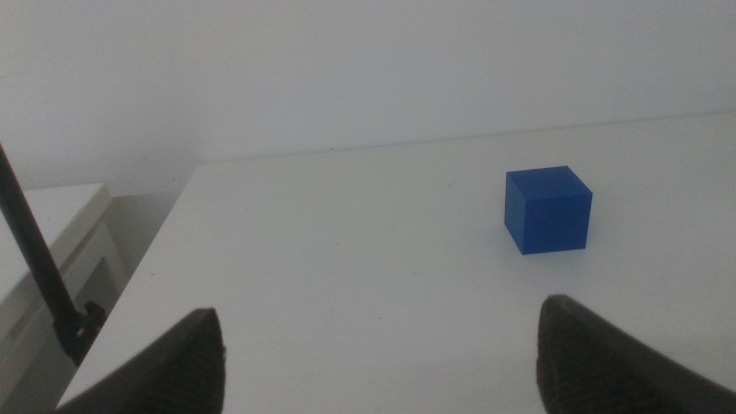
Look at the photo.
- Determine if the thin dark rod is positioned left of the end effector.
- Yes.
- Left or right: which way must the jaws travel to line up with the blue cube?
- Hmm, right.
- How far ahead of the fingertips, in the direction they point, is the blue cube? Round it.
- Approx. 26cm.
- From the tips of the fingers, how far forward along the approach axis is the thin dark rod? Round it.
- The thin dark rod is 28cm ahead.
